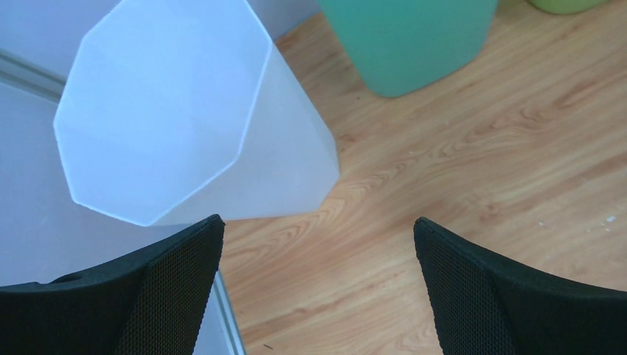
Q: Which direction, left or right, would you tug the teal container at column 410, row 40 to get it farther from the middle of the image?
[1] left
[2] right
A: 2
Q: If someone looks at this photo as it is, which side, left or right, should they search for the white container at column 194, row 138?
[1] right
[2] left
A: 2
